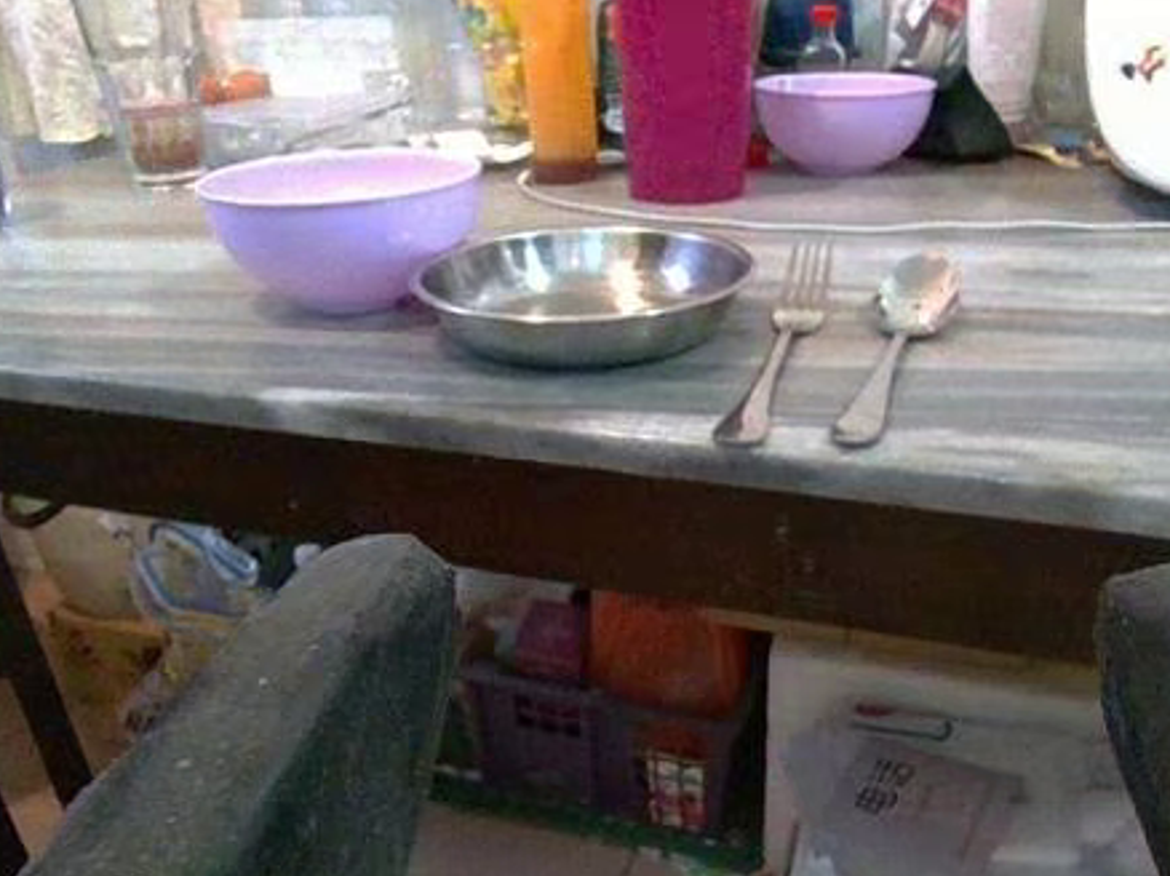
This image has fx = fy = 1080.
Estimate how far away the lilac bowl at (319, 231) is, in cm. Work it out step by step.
Actual size ≈ 12.6 cm
Endpoints: (212, 231), (471, 231)
Size in the image = 471 - 212 = 259 px
Distance = focal length × actual size / size in the image = 1080 × 12.6 / 259 = 52.5 cm
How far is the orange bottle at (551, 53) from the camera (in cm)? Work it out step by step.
Actual size ≈ 5.4 cm
Endpoints: (521, 55), (593, 51)
Size in the image = √((593 - 521)² + (55 - 51)²) = 72 px
Distance = focal length × actual size / size in the image = 1080 × 5.4 / 72 = 81.0 cm
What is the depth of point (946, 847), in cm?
83.8
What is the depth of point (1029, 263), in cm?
61.5
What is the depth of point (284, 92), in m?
1.068
